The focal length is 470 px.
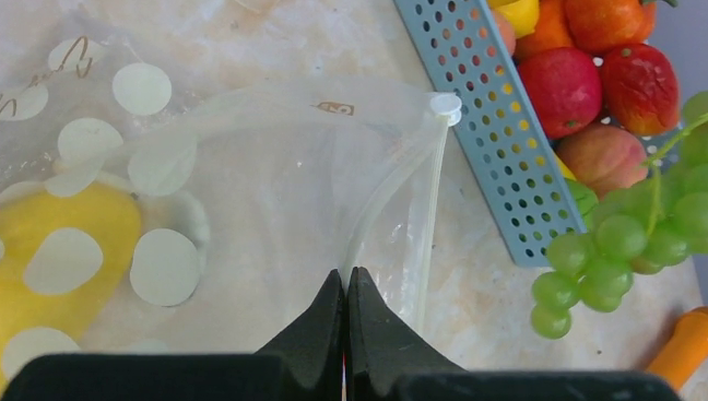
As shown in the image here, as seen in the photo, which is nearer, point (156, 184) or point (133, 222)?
point (133, 222)

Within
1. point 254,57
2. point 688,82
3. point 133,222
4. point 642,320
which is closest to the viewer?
point 133,222

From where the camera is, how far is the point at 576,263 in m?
0.207

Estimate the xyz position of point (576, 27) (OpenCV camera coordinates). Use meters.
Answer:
(0.193, -0.150, 0.415)

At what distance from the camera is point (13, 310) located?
0.201 metres

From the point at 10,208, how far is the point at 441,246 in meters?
0.290

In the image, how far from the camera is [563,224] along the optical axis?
0.356 meters

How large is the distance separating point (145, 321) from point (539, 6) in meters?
0.408

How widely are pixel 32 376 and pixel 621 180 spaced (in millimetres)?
478

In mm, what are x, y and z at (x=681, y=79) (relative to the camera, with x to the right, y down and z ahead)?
(446, -165, 647)

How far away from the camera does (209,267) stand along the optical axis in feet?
0.894

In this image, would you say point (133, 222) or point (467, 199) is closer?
point (133, 222)

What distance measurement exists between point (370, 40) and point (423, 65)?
0.054m

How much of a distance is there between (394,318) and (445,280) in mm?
288

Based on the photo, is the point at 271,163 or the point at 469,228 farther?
the point at 469,228

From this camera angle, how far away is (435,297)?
0.372 meters

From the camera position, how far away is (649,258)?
7.63 inches

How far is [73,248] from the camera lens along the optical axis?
8.70 inches

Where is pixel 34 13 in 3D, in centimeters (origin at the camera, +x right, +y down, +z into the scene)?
(-17.9, -10.4, 26.4)

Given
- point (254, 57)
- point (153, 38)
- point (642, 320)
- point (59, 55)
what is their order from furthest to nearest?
point (642, 320) > point (254, 57) > point (153, 38) > point (59, 55)

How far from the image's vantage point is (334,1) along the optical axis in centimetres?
37.5

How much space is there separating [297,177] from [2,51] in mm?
179

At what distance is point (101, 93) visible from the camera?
272 mm
